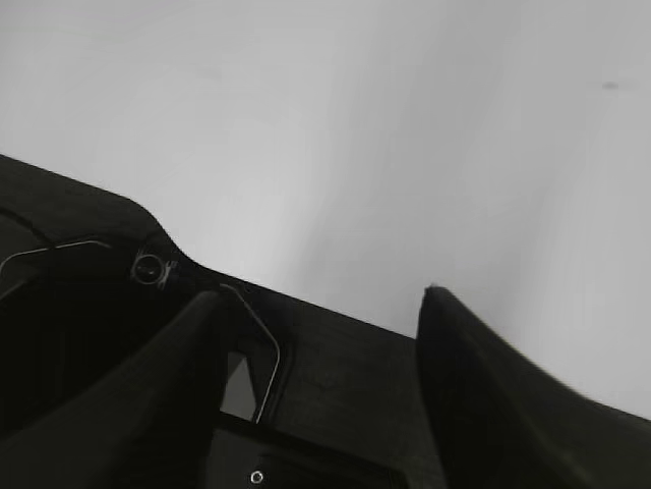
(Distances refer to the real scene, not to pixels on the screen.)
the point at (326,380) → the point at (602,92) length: 35 inches.
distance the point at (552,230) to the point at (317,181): 6 inches.
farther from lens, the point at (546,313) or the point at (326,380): The point at (326,380).
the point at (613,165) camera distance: 12 inches.
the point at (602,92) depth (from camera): 12 inches.
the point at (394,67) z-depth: 12 inches.
